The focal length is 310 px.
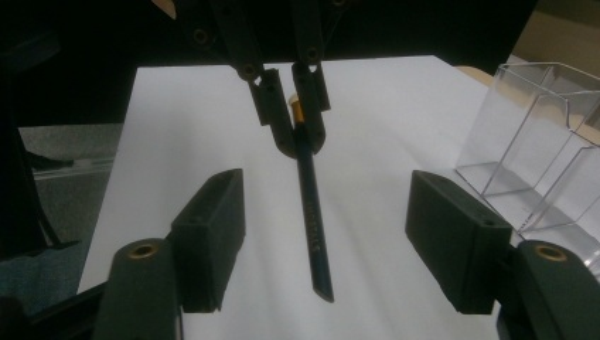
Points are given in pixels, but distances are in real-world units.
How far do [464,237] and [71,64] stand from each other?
136.5 cm

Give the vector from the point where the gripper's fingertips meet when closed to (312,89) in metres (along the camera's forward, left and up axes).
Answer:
(0.021, 0.003, 0.041)

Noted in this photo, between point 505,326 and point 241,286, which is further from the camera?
point 241,286

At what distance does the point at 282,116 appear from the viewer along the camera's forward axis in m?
0.138

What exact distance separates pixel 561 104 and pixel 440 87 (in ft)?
0.913

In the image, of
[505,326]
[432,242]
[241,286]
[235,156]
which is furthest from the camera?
[235,156]

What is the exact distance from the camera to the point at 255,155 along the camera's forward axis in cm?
29.6

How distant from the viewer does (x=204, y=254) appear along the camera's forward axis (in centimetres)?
6.7

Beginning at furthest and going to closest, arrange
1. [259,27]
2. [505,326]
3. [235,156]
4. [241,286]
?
[235,156] > [241,286] > [259,27] > [505,326]

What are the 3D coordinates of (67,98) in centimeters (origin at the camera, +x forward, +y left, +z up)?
(115.4, 87.9, 27.0)

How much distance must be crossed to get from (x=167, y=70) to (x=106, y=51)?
32.72 inches

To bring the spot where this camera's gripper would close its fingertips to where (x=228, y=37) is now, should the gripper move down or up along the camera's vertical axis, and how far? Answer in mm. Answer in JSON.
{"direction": "up", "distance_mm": 59}

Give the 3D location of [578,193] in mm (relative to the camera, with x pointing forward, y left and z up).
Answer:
(190, -173, -15)

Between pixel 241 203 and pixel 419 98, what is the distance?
385 mm

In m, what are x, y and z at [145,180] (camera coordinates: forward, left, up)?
(0.257, 0.130, -0.009)

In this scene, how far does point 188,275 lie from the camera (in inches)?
2.67

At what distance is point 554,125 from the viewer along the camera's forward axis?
0.198 meters

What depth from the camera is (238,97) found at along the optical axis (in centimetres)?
38.8

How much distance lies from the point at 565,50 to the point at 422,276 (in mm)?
1799

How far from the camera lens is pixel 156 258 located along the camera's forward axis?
6.0cm

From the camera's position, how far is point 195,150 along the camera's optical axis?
0.295m

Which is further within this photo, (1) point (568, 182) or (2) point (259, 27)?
(1) point (568, 182)

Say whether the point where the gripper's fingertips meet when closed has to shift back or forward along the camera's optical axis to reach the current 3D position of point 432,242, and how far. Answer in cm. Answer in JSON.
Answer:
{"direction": "back", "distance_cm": 2.5}

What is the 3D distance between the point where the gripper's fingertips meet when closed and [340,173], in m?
0.172

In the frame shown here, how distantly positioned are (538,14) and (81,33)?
1988mm

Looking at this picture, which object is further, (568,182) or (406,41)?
(406,41)

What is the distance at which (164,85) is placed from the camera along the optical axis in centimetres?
39.8
